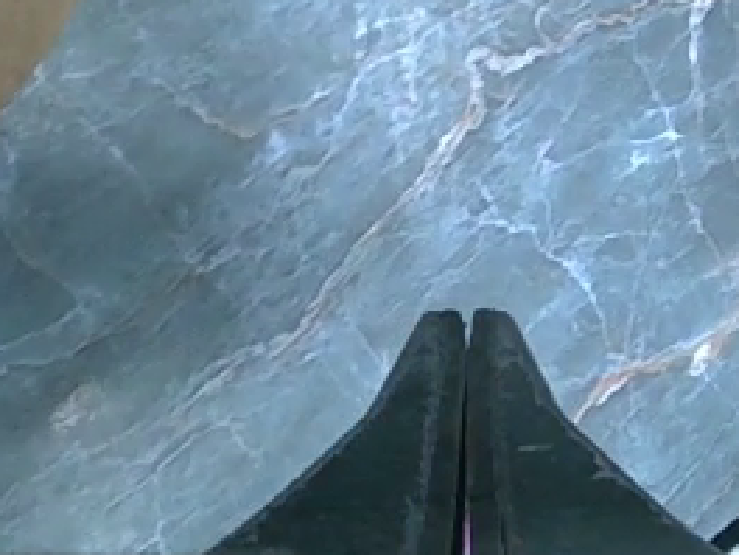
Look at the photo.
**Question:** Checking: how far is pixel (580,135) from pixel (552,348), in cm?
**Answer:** 3.5

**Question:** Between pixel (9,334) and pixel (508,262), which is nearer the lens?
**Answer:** pixel (9,334)

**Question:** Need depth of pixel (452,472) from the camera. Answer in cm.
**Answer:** 9.7

